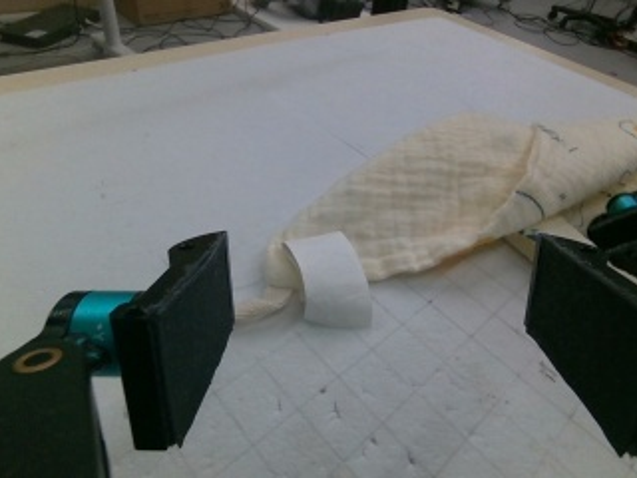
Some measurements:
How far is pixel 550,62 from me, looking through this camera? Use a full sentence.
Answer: Pixel 550,62 has a depth from the camera of 0.475 meters.
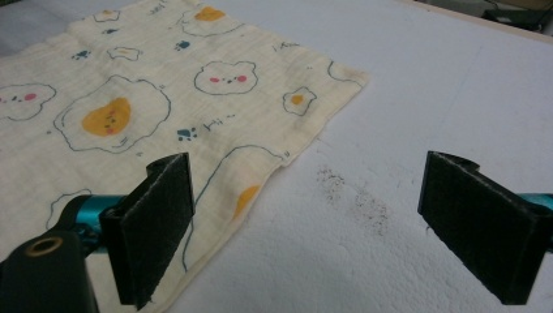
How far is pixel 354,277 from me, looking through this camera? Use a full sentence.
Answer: Pixel 354,277 has a depth from the camera of 0.137 meters.
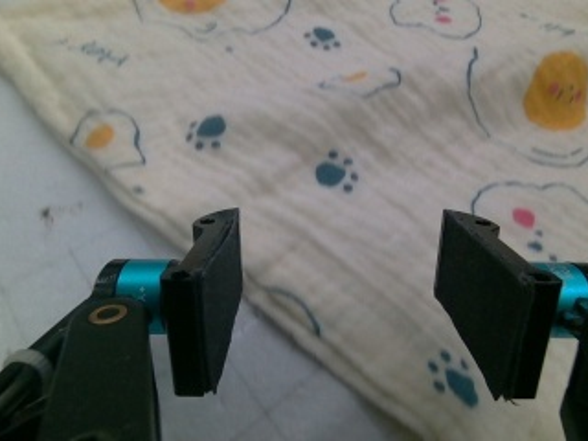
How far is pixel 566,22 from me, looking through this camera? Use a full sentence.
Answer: Pixel 566,22 has a depth from the camera of 0.217 meters.
